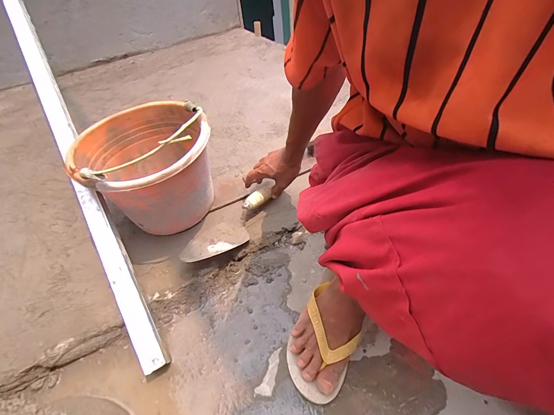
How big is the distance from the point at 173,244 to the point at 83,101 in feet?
3.451

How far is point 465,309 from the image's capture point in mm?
134

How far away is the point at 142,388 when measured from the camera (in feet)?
1.518

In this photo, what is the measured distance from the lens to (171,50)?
4.875ft

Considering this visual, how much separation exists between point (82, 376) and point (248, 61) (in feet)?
4.250

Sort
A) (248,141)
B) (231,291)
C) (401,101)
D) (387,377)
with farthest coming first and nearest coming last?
1. (248,141)
2. (231,291)
3. (387,377)
4. (401,101)

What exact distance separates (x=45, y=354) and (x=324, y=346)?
469 mm

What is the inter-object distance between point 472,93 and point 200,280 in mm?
540

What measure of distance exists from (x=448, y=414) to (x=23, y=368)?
66.5 cm

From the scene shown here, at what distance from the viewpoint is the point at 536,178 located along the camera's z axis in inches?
5.13

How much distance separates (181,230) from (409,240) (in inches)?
21.16

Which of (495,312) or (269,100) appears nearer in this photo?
(495,312)

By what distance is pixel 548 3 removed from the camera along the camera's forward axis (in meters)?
0.112

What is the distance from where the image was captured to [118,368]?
48.9 cm

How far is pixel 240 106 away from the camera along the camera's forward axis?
1044 mm

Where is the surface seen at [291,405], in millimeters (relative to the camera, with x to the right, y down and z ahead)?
(22, 293, 430)

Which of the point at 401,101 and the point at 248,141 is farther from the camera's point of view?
the point at 248,141

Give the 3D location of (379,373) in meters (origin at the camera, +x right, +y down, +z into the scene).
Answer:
(0.160, 0.260, 0.454)

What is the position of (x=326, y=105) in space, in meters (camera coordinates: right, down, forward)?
(0.084, -0.173, 0.491)

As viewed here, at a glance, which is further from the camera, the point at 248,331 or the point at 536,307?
the point at 248,331

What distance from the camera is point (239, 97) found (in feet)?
3.565

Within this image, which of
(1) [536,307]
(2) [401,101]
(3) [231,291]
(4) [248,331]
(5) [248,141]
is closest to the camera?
(1) [536,307]

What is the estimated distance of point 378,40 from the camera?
16.6 cm
